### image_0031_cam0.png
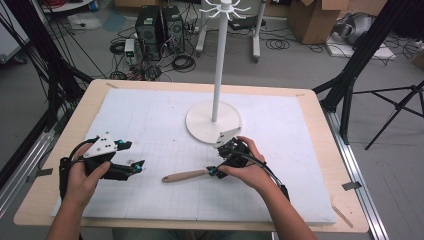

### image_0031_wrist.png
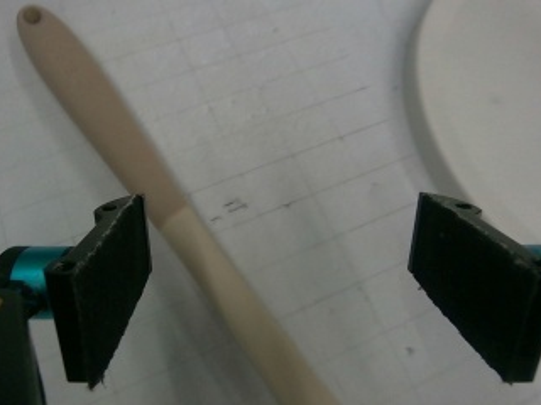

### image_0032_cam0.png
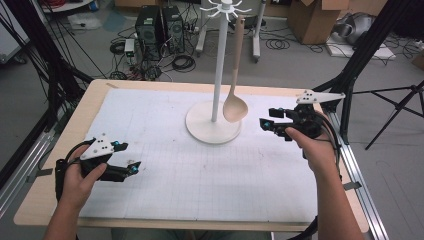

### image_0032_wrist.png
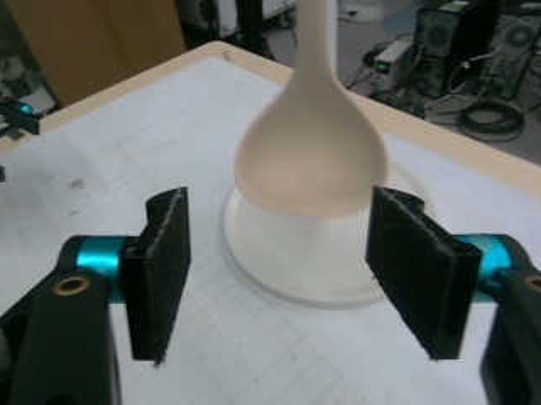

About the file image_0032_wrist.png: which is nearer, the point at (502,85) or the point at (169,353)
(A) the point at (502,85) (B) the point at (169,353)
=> B
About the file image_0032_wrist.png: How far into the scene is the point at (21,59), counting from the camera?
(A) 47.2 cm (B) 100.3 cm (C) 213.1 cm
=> C
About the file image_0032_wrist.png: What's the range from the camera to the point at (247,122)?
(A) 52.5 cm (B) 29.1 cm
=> A
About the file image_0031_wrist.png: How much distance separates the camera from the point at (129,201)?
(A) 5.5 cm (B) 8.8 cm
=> B
